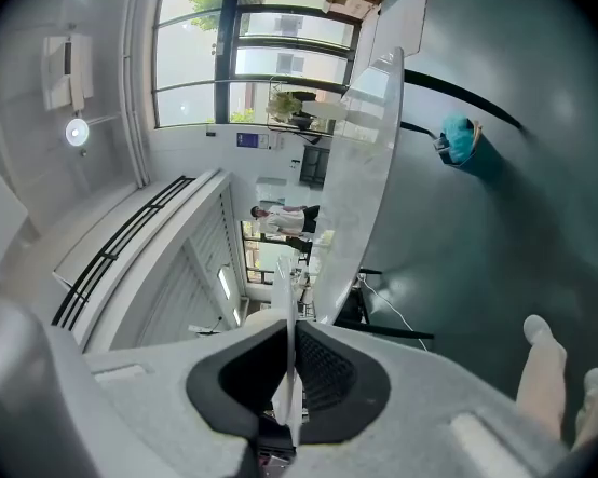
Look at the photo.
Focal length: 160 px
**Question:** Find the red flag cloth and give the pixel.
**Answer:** no red flag cloth in this image

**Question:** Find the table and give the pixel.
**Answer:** (x=367, y=152)

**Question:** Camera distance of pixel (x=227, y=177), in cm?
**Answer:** approximately 342 cm

